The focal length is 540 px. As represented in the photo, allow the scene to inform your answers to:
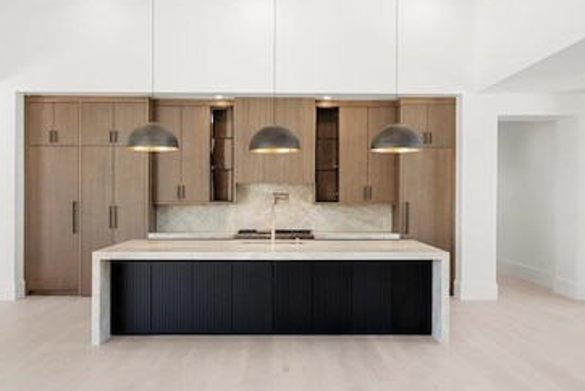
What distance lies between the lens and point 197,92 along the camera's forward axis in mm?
7127

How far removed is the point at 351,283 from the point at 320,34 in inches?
136

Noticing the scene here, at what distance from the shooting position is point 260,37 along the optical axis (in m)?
7.04

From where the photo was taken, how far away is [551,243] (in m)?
7.85

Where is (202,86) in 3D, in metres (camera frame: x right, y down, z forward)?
(-1.17, -1.42, 7.05)

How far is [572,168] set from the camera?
7.27 m

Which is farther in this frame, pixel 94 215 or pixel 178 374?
pixel 94 215

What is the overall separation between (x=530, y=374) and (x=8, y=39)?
7.04m

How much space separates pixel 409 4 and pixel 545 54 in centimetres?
233

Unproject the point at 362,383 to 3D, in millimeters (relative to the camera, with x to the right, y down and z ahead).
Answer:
(506, 1359, 3915)

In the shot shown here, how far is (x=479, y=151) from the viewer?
711 cm

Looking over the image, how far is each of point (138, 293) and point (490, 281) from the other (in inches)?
178

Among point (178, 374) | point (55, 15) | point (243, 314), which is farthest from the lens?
point (55, 15)

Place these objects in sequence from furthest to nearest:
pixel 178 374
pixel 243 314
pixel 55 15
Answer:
pixel 55 15
pixel 243 314
pixel 178 374

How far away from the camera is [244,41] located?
7054mm

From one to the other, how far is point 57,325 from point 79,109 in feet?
9.84

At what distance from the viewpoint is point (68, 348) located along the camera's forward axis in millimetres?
4806

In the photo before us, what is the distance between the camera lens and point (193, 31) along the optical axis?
705 cm

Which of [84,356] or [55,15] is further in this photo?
[55,15]

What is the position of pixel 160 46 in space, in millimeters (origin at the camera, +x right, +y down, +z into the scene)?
(-1716, -1945, 7047)

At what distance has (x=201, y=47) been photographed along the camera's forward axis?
7.05 meters

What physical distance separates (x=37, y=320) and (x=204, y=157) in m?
2.89

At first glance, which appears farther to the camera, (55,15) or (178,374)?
(55,15)
